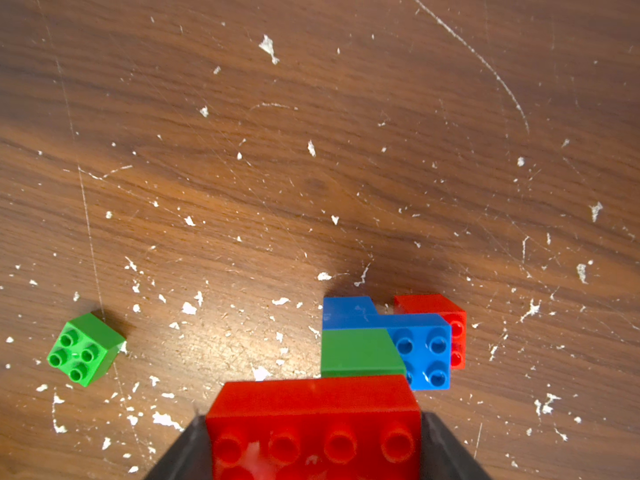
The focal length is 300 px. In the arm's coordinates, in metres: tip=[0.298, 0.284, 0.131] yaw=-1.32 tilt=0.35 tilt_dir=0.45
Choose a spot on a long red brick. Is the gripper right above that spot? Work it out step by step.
Long red brick: pixel (312, 462)
Where the gripper would land: (308, 435)
Error right in the picture ≈ 0.001 m
Error up in the picture ≈ 0.001 m
Picture right, in the arm's axes = (cos(yaw), sin(yaw)) = (cos(-1.32), sin(-1.32)) = (0.248, -0.969)
Picture up, in the arm's axes = (-sin(yaw), cos(yaw)) = (0.969, 0.248)
Move = error right × picture right + error up × picture up = 0.001 × (0.248, -0.969) + 0.001 × (0.969, 0.248) = (0.001, -0.001) m
Goal = tip + move = (0.298, 0.284) + (0.001, -0.001) = (0.299, 0.283) m
Distance to move = √(0.001² + (-0.001)²) = 0.001 m
Lined up (within 0.02 m)? 0.001 < 0.02, so yes
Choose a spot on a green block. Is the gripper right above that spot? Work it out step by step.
Green block: pixel (358, 351)
Where the gripper would land: (308, 435)
Error right in the picture ≈ 0.018 m
Error up in the picture ≈ 0.015 m
Picture right, in the arm's axes = (cos(yaw), sin(yaw)) = (cos(-1.32), sin(-1.32)) = (0.248, -0.969)
Picture up, in the arm's axes = (-sin(yaw), cos(yaw)) = (0.969, 0.248)
Move = error right × picture right + error up × picture up = 0.018 × (0.248, -0.969) + 0.015 × (0.969, 0.248) = (0.019, -0.014) m
Goal = tip + move = (0.298, 0.284) + (0.019, -0.014) = (0.317, 0.270) m
Distance to move = √(0.019² + (-0.014)²) = 0.024 m
Lined up (within 0.02 m)? 0.024 ≥ 0.02, so no
